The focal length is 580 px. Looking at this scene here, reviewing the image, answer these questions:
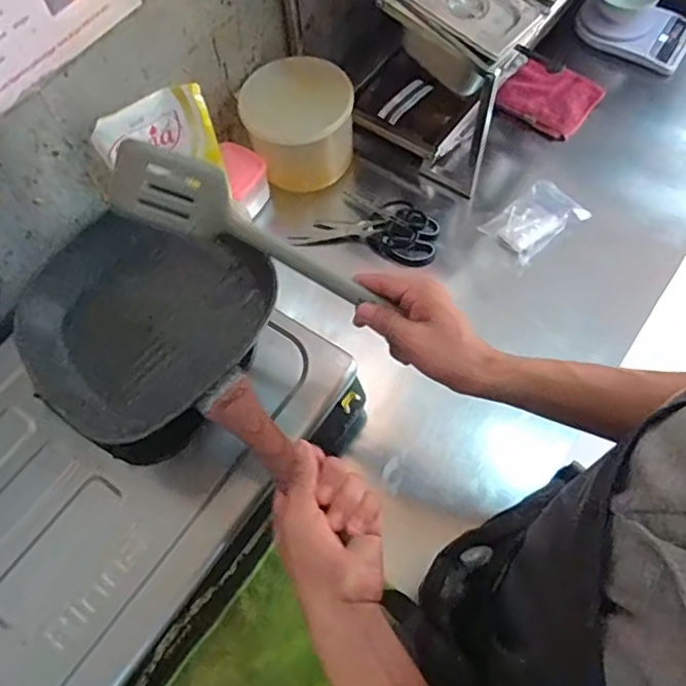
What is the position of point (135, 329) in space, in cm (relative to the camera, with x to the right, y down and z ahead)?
(-21.3, -1.4, 59.4)

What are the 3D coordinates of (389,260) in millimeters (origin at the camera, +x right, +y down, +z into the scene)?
(71, -126, 883)

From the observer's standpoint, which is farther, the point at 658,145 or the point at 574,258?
the point at 658,145

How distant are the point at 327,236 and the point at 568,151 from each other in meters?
0.466

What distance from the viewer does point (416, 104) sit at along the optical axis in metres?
0.928

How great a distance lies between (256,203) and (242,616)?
56.9cm

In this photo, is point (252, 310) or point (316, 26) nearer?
point (252, 310)

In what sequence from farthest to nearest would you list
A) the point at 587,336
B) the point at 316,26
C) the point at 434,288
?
the point at 316,26 > the point at 587,336 > the point at 434,288

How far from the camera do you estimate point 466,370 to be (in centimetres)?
48.0

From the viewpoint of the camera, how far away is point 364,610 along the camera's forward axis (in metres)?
0.401

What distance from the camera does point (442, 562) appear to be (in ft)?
1.694

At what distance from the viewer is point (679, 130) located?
1007mm

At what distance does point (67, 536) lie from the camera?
1.934 feet

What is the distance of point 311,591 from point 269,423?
14.3 centimetres

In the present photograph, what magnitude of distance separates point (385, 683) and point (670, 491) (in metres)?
0.236

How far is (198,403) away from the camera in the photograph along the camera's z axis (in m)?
0.508

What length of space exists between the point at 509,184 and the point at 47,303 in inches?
31.41

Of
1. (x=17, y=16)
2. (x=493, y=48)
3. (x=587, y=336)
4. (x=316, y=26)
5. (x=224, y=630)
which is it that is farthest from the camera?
(x=316, y=26)

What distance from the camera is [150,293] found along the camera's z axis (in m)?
0.609

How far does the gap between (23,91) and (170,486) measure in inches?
17.16

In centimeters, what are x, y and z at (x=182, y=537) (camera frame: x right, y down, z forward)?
(-16.8, 20.3, 60.6)

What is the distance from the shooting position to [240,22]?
2.594 ft

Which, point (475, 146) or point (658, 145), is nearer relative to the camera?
point (475, 146)
